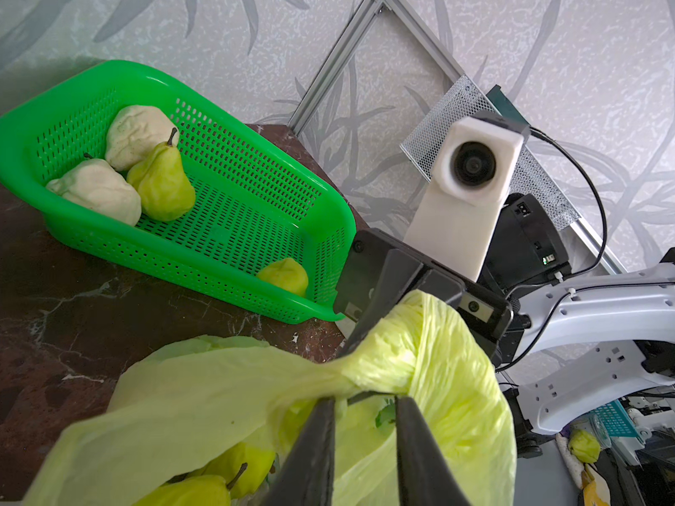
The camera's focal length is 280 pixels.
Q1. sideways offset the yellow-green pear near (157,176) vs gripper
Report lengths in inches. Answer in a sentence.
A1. The lateral move that lines the hand up with the yellow-green pear near (157,176) is 9.6 in to the left.

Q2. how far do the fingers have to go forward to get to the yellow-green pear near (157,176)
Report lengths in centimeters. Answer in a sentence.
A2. The forward distance from the fingertips along the approach axis to the yellow-green pear near (157,176) is 27.2 cm.

